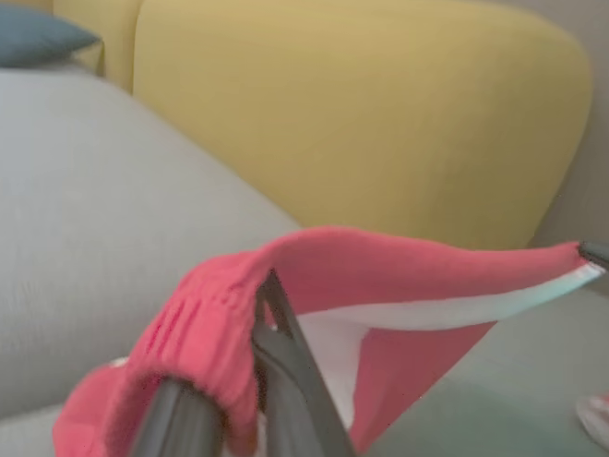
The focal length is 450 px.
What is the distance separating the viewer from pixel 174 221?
559 millimetres

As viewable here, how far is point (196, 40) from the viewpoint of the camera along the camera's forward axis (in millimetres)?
998

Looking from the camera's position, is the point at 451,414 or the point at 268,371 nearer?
the point at 268,371

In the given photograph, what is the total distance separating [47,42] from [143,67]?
32.8cm

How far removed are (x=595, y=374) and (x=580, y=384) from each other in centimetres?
3.2

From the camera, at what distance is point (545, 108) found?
596 mm

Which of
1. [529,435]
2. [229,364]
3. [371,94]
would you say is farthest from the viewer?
[371,94]

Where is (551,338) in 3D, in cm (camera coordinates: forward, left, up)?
(49.3, -25.0, -11.3)

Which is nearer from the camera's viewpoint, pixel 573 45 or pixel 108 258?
pixel 108 258

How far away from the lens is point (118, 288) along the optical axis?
0.44 metres

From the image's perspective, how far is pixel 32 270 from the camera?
41.5 cm

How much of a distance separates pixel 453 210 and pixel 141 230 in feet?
1.27

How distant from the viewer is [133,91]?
1320 mm

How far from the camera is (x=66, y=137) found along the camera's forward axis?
0.73 m

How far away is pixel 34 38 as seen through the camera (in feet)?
4.04

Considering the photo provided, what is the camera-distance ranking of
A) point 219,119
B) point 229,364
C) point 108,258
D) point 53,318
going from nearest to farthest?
1. point 229,364
2. point 53,318
3. point 108,258
4. point 219,119

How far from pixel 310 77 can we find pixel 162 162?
275mm

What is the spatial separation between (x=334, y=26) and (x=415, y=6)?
0.401 ft

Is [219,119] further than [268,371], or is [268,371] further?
[219,119]

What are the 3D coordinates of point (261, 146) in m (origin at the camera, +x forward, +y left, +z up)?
(0.821, 0.079, 0.150)

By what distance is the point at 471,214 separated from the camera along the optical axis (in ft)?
2.00

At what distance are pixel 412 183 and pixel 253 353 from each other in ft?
1.77

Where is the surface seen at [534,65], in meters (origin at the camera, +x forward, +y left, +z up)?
(0.560, -0.264, 0.189)
